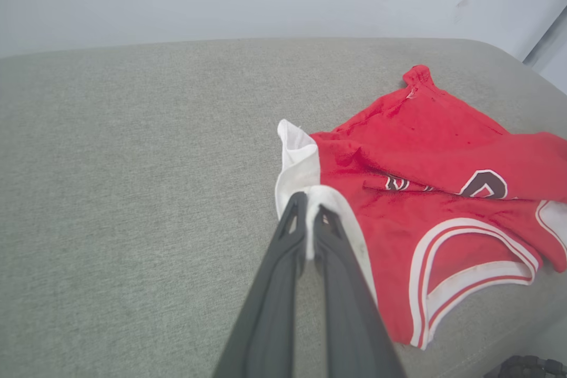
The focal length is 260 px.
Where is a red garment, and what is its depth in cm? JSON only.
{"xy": [424, 164], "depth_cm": 25.0}
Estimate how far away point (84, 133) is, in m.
0.241
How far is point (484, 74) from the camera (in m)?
0.462
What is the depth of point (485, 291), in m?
0.225
